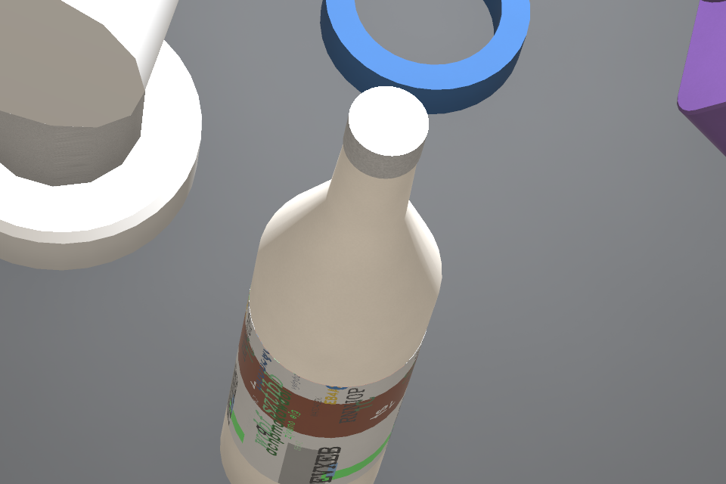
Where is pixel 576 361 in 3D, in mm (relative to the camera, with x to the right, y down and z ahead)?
(104, 58, 1269)

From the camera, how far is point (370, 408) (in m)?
1.108

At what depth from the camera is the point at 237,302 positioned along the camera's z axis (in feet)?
4.135

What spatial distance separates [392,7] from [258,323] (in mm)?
320

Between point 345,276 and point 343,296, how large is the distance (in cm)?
1.0

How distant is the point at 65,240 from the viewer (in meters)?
1.228

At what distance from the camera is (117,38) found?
1.080m

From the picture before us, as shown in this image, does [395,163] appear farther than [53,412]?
No

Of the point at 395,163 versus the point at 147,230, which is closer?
the point at 395,163

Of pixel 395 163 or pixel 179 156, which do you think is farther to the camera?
pixel 179 156

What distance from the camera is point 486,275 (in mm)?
1285

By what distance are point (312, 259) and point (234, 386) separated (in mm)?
143

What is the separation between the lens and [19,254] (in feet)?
4.071

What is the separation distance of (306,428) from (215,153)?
224mm

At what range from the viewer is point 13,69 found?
3.680 ft

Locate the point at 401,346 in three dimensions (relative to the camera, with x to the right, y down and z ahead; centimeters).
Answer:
(1.6, 4.3, 106.4)

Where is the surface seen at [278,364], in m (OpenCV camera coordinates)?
(-0.035, 0.051, 1.082)

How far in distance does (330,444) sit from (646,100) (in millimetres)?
312

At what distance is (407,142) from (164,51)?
0.343 m

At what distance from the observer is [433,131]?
1.320 m

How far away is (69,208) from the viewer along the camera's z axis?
1.233m
